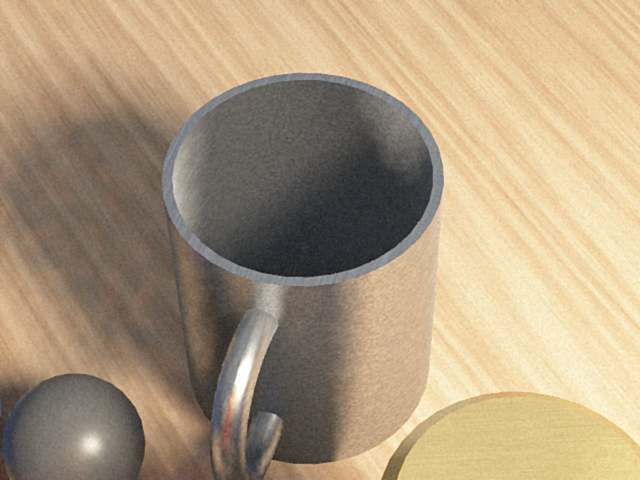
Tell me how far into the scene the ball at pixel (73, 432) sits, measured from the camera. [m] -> approx. 0.44 m
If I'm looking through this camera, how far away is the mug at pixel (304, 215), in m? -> approx. 0.50 m
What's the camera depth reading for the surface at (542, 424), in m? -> approx. 0.34 m
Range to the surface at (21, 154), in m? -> approx. 0.56 m
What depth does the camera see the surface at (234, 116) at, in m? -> approx. 0.45 m
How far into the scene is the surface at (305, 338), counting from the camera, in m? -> approx. 0.42 m
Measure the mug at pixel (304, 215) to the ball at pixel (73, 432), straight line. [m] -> approx. 0.11 m
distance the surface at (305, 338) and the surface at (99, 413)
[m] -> approx. 0.07 m
